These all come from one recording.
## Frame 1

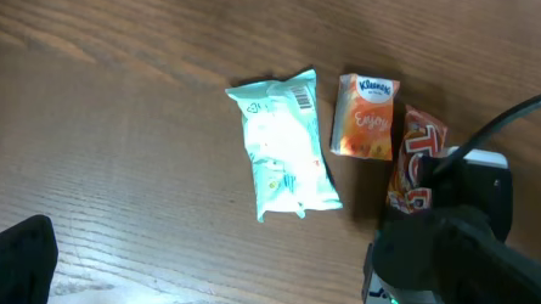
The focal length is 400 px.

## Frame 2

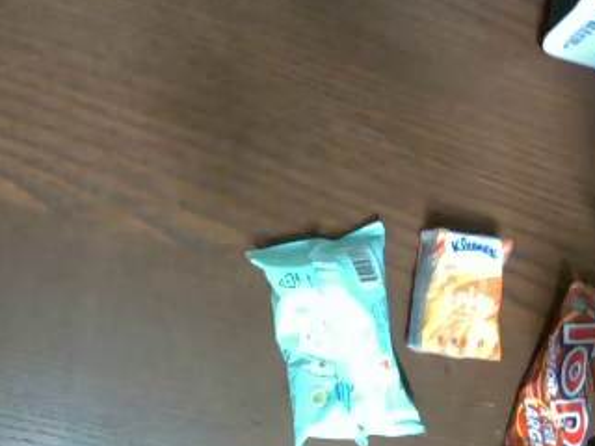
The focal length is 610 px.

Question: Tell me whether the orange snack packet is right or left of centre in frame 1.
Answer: right

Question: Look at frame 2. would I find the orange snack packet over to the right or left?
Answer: right

